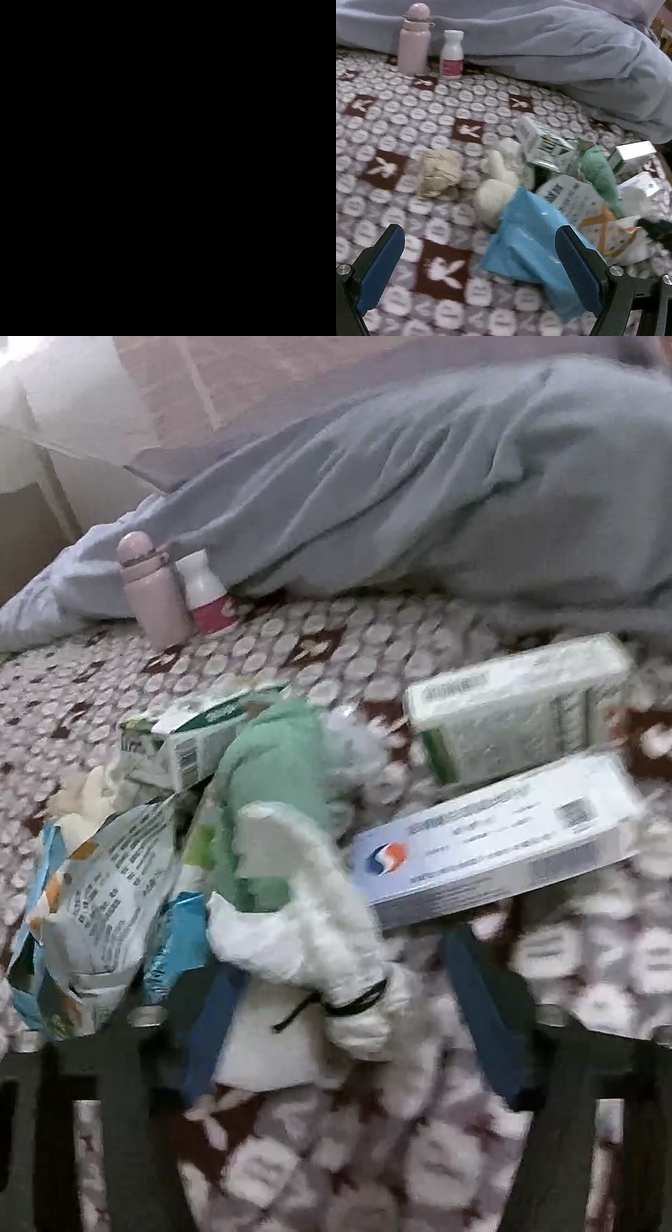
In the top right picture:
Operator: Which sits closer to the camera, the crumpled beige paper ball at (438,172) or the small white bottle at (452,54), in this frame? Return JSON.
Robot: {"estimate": "crumpled beige paper ball"}
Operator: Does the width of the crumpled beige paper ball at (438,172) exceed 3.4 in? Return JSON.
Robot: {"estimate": false}
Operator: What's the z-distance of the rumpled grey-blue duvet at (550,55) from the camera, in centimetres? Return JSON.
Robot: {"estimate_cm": 34.9}
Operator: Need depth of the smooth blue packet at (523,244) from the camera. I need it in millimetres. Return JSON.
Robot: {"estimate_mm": 170}
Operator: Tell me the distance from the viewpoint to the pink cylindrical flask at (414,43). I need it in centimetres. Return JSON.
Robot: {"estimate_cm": 35.1}
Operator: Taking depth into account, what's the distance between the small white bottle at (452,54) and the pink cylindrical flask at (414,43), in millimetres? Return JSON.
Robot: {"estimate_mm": 84}
